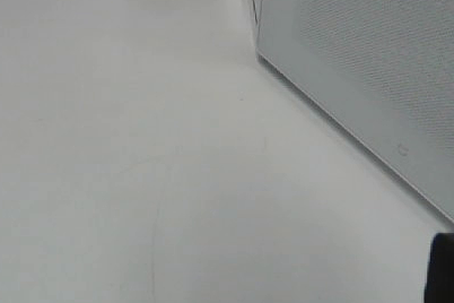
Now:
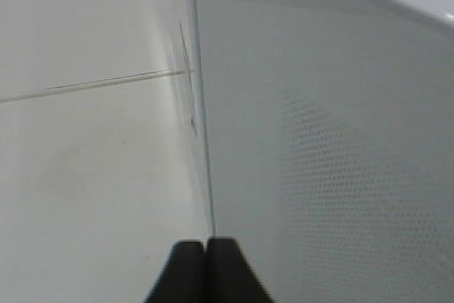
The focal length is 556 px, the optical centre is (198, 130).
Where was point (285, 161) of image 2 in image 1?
out of view
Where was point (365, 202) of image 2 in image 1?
out of view
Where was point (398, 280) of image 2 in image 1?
out of view
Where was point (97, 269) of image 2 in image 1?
[177, 36]
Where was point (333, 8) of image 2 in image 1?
out of view
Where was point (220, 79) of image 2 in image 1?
out of view
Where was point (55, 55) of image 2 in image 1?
out of view
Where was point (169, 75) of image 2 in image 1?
out of view
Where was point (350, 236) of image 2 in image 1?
out of view
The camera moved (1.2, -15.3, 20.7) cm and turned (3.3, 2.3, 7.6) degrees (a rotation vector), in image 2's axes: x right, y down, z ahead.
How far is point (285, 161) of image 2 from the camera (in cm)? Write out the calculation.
In image 1: out of view, so can't triangulate
Estimated depth ≈ 19.7 cm
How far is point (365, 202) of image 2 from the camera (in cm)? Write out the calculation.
In image 1: out of view, so can't triangulate
Estimated depth ≈ 17.2 cm
